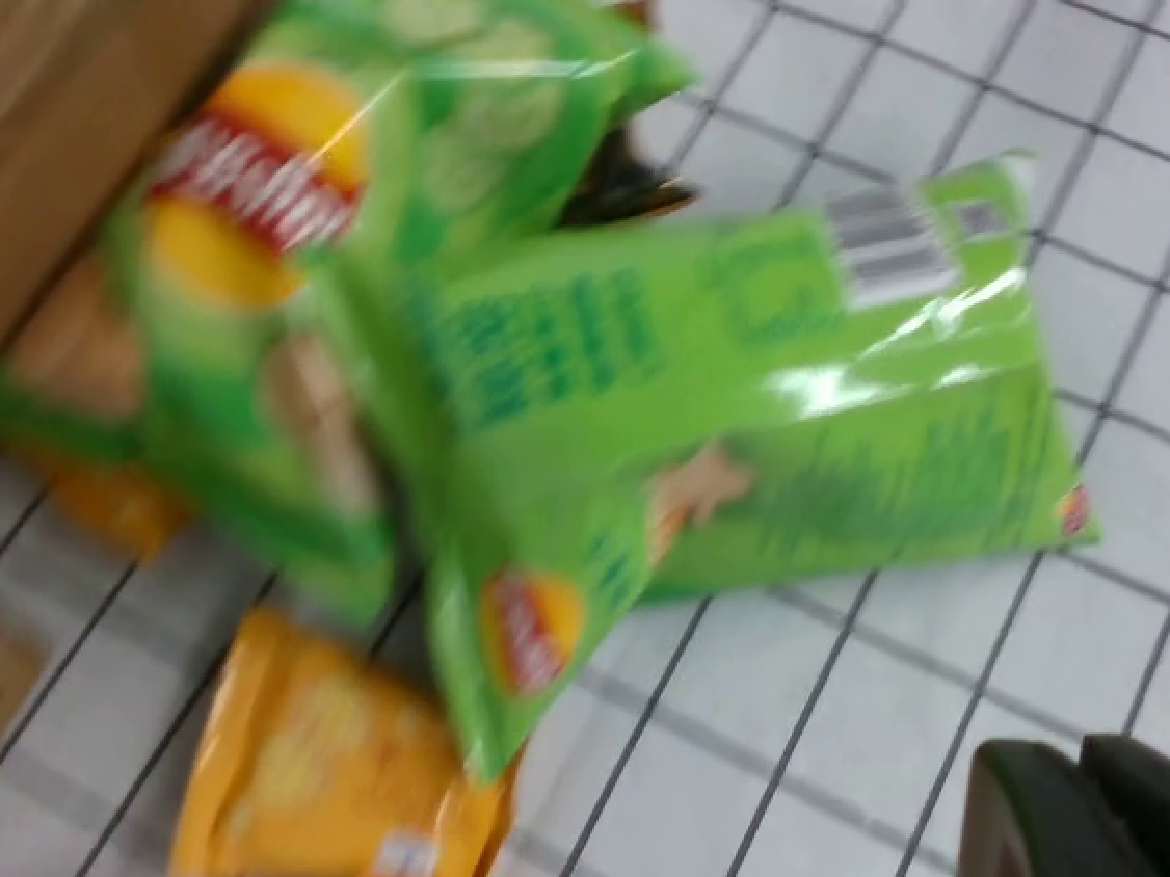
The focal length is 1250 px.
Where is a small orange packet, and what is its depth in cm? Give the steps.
Location: (333, 772)
Opposite edges: (199, 738), (503, 840)
Size in pixels = √((503 - 199)² + (840 - 738)²) = 321 px
Actual size ≈ 8.4 cm
Depth = focal length × actual size / size in pixels = 1250 × 8.4 / 321 = 32.7 cm
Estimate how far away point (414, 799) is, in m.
0.324
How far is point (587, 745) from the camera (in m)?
0.351
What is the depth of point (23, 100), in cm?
33.1
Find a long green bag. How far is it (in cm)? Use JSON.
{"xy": [747, 397], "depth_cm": 30.1}
